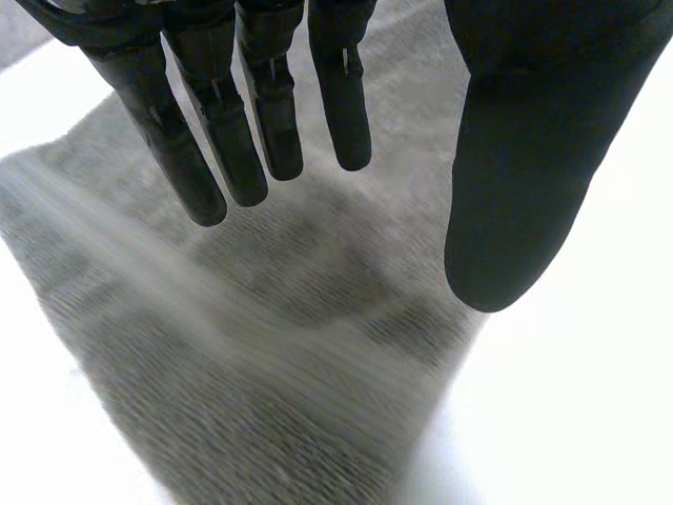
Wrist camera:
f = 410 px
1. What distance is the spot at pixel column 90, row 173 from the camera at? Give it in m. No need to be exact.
0.30 metres.
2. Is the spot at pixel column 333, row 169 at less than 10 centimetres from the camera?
Nope.
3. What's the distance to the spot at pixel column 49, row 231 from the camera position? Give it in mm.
268 millimetres.
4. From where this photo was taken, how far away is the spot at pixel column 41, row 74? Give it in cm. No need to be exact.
52 centimetres.
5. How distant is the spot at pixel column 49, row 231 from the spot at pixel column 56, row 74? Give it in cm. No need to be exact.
35 centimetres.
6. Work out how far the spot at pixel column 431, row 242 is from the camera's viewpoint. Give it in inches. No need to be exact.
8 inches.
